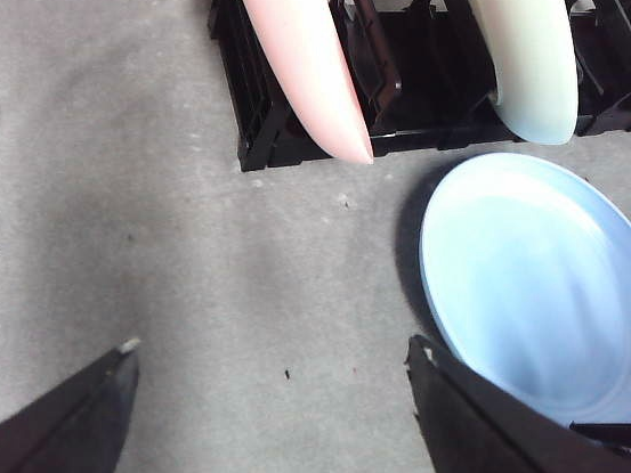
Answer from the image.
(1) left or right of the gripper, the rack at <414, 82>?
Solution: right
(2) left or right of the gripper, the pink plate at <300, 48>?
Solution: right
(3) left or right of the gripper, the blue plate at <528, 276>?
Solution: right
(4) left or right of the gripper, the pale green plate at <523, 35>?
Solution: right
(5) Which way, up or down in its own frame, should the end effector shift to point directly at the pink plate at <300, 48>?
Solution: up
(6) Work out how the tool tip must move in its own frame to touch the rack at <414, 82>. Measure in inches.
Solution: right 4.1 in, then up 1.5 in, then forward 11.8 in
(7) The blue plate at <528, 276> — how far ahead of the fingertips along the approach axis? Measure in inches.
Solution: around 9.4 in
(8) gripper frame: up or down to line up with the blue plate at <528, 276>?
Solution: down
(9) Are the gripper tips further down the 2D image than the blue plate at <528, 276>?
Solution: yes
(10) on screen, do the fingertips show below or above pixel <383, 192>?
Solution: below
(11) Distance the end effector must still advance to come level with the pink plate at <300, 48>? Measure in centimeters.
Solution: around 14.8 cm
